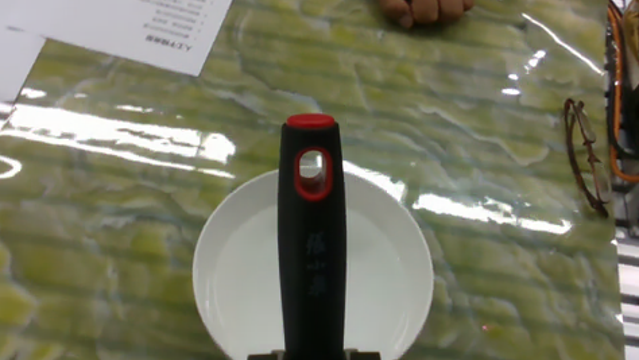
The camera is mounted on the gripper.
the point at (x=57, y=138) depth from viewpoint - 22.6 in
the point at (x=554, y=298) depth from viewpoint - 21.7 in
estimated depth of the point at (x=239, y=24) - 26.1 in
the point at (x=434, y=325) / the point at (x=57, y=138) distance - 15.2 in
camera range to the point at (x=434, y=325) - 20.8 in
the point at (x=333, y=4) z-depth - 27.2 in
